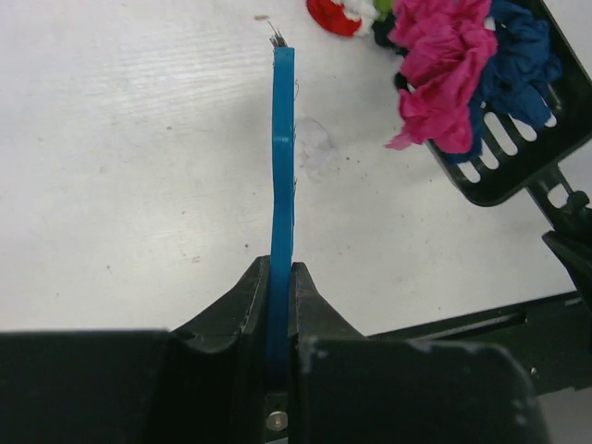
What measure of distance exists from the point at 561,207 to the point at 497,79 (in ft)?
0.320

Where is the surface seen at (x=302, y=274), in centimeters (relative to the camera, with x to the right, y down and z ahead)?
(0.3, 1.7, 12.6)

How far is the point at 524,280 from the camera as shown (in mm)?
434

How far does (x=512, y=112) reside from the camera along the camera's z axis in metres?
0.243

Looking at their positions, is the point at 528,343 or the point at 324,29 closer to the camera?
the point at 324,29

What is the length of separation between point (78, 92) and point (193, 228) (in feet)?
0.500

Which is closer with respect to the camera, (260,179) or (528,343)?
(260,179)

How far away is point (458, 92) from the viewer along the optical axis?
192 millimetres

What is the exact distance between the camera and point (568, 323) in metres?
0.467

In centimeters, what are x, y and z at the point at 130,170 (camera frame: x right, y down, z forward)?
(-15.0, -5.1, 33.3)

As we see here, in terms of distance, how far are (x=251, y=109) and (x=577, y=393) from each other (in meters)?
0.590

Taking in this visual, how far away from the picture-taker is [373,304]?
41.7 cm

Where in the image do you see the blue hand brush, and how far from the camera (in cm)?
[282,157], 12.6 cm

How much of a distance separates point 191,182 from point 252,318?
277 mm

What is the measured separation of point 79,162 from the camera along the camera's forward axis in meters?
0.325

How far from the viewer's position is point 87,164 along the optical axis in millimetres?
326

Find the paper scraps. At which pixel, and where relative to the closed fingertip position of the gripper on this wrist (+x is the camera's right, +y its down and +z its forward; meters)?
(444, 65), offset (0.086, -0.104, 0.045)

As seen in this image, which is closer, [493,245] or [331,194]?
[331,194]

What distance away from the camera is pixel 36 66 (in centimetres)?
29.5
